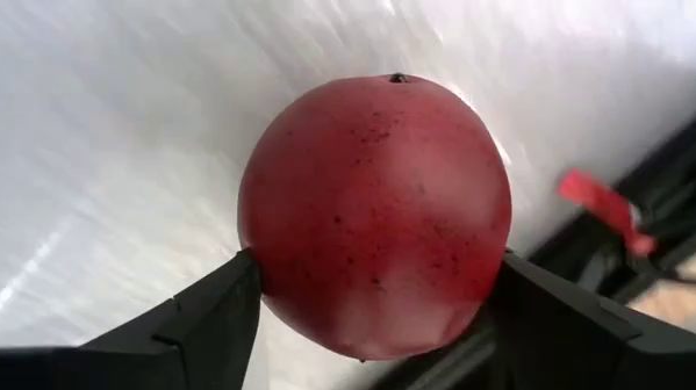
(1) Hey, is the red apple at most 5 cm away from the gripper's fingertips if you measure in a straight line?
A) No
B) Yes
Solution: B
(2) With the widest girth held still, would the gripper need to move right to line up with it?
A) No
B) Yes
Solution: A
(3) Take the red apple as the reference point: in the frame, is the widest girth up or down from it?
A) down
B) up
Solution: A
